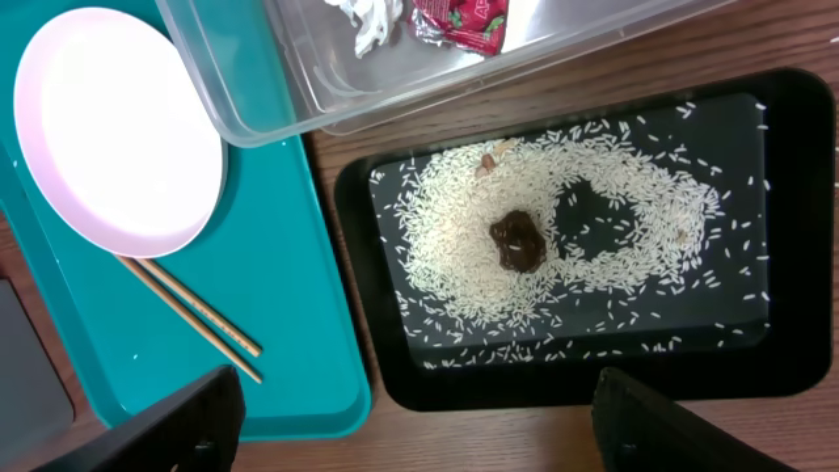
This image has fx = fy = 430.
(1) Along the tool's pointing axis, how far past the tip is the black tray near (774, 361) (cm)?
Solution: Still 14.4 cm.
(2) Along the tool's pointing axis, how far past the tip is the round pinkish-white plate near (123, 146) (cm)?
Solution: Still 26.6 cm.
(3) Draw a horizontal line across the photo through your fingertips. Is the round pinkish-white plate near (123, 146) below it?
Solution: No.
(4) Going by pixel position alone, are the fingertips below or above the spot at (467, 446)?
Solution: In the picture, the fingertips are above the spot at (467, 446).
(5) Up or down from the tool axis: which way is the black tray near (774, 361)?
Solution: It's down.
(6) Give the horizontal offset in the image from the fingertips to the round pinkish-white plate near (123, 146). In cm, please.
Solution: 23.8 cm to the left or so.
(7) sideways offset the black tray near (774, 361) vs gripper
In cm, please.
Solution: Maybe 23.1 cm to the right.
